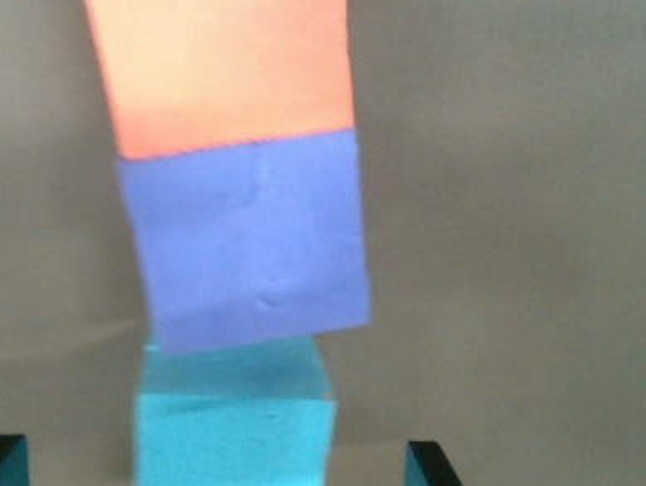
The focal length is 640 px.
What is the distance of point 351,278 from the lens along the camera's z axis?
181 millimetres

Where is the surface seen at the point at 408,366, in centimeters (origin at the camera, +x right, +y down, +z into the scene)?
(3.5, 5.1, 26.9)

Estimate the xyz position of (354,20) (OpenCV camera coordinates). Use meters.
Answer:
(0.010, -0.072, 0.207)

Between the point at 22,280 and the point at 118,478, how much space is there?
99 mm

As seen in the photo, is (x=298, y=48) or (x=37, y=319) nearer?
(x=298, y=48)

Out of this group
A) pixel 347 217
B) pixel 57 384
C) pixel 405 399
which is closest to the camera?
pixel 347 217

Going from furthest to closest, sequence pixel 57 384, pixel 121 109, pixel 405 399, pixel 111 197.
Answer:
pixel 405 399 > pixel 57 384 > pixel 111 197 > pixel 121 109

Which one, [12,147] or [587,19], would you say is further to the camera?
[587,19]

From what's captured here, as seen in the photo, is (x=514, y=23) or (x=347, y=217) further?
(x=514, y=23)

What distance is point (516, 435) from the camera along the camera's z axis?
11.70 inches

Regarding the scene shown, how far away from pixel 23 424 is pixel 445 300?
0.574ft

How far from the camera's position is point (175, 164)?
0.516 feet

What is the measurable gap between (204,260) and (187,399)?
43 mm

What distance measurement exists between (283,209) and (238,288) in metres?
0.03

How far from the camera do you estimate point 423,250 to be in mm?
248

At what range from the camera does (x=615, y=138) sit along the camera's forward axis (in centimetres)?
24.4

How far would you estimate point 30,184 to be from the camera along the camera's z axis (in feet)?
0.68

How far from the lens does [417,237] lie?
0.803 ft

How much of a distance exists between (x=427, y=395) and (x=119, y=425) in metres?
0.13

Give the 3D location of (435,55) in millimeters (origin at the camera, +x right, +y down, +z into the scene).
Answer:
(37, -63, 217)

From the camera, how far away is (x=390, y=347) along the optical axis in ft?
0.87

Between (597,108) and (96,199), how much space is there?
0.590 feet

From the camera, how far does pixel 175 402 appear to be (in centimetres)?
18.2
